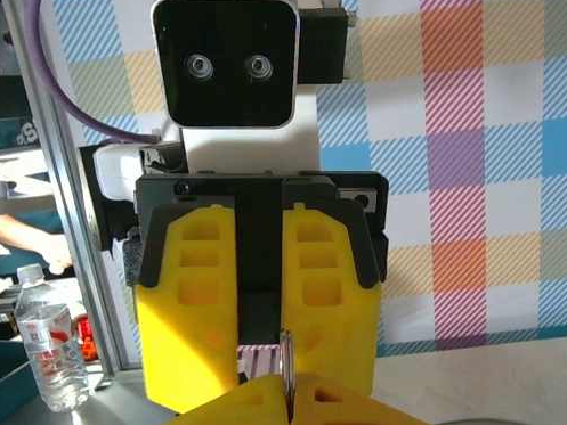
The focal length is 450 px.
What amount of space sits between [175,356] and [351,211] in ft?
0.234

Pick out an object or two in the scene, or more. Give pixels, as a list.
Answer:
- keyring [286, 359]

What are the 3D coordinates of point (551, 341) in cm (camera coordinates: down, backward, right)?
(20.1, -68.5, 41.9)

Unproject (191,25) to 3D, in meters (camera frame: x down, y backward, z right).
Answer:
(-0.056, -0.137, -0.028)

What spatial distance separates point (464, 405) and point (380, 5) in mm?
559

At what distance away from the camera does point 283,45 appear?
5.41 inches

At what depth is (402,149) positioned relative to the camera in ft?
2.260

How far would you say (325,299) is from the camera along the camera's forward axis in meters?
0.116

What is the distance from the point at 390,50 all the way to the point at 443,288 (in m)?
0.387

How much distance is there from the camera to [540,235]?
71.6 cm

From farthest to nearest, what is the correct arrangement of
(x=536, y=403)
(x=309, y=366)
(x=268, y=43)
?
(x=536, y=403) > (x=268, y=43) > (x=309, y=366)

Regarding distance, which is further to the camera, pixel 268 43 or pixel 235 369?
pixel 268 43

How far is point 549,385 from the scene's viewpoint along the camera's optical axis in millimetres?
587

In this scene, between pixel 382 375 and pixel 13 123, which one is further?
pixel 13 123

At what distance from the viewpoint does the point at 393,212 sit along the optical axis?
71.2cm

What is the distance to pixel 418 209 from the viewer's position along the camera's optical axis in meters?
0.710

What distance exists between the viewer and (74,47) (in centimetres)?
66.8

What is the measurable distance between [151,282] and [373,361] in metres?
0.060
